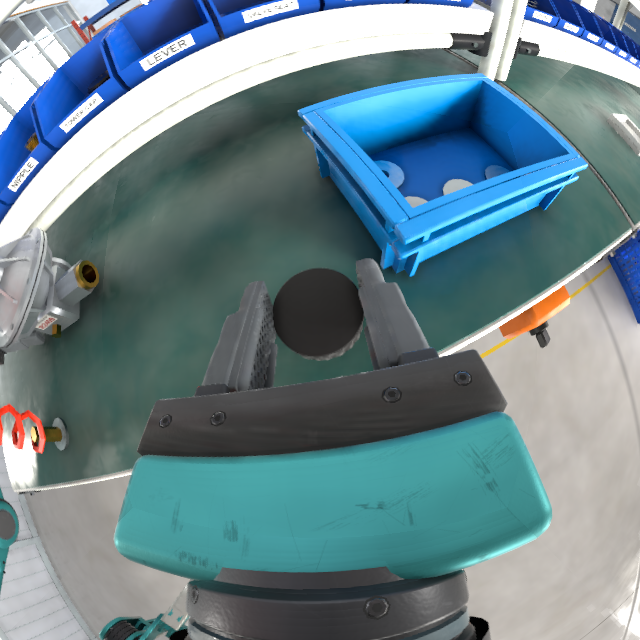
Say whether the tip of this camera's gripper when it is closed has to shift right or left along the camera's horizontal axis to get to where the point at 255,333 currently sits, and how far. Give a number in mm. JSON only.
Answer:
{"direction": "left", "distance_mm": 23}

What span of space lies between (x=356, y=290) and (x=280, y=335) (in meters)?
0.047

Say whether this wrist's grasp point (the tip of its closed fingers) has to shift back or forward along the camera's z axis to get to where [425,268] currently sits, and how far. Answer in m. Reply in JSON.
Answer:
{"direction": "forward", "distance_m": 0.042}

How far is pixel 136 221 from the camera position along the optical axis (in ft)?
0.847

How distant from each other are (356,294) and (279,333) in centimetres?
4.6

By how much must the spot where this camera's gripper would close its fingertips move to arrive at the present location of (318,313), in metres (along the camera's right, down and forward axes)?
(0.002, 0.012, -0.006)

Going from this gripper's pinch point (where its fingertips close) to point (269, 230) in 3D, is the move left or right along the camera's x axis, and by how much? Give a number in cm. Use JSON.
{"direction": "left", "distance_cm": 3.9}

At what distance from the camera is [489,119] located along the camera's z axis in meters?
0.189

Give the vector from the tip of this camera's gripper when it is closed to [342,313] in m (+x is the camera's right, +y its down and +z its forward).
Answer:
(0.015, 0.012, -0.008)

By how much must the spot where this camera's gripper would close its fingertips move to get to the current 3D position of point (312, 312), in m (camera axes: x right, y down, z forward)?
(-0.001, 0.012, -0.005)

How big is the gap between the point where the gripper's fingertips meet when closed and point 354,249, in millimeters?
72

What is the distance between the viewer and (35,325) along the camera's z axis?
188 mm

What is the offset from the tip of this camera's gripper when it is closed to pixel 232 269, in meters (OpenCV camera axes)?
(-0.069, -0.026, 0.065)

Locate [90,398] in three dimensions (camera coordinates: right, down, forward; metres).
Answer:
(-0.238, 0.081, 0.210)

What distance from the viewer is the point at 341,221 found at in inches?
8.45

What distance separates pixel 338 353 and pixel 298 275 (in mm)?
49

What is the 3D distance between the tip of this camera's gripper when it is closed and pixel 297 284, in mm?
10

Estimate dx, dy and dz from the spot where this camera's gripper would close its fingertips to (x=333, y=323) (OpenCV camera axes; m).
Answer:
(0.010, 0.017, -0.008)

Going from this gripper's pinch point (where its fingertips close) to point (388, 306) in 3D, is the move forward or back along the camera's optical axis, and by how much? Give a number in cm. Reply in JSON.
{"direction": "back", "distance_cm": 4.9}

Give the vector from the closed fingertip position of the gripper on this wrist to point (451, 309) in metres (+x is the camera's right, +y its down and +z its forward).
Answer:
(0.098, 0.008, 0.031)
